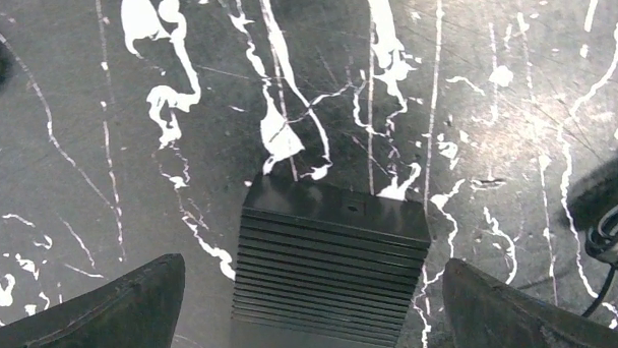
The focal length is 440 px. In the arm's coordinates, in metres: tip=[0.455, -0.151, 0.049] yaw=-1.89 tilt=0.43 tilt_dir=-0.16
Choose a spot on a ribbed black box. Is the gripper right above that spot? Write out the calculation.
Ribbed black box: at (333, 242)
Spot straight below the gripper: (312, 257)
Gap right in the image ≈ 0.007 m
Gap up in the image ≈ 0.007 m
Image right, in the arm's axes = (cos(yaw), sin(yaw)) = (cos(-1.89), sin(-1.89)) = (-0.314, -0.949)
Image up, in the arm's axes = (-sin(yaw), cos(yaw)) = (0.949, -0.314)
Move = gap right · image right + gap up · image up = 0.007 · (-0.314, -0.949) + 0.007 · (0.949, -0.314) = (0.004, -0.009) m
New position = tip + move = (0.455, -0.151) + (0.004, -0.009) = (0.459, -0.160) m
Length of the move = √(0.004² + (-0.009)²) = 0.010 m
Lined up (within 0.02 m)? 0.010 < 0.02, so yes
